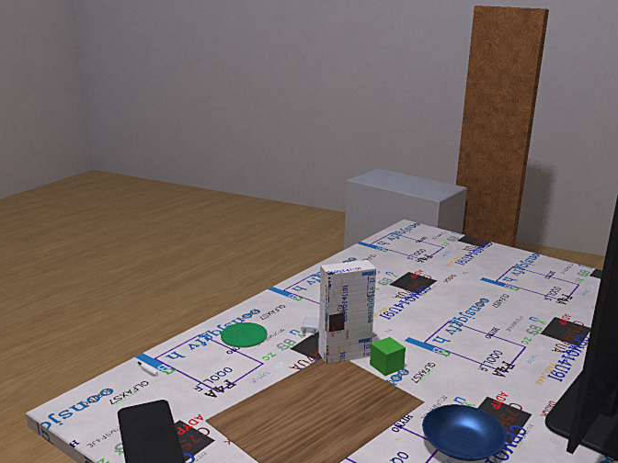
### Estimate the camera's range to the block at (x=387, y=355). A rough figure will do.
105 centimetres

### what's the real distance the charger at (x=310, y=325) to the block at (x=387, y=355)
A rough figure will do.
20 centimetres

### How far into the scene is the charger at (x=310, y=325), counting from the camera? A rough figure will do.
120 centimetres

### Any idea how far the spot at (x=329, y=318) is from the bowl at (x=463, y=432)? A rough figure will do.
29 centimetres

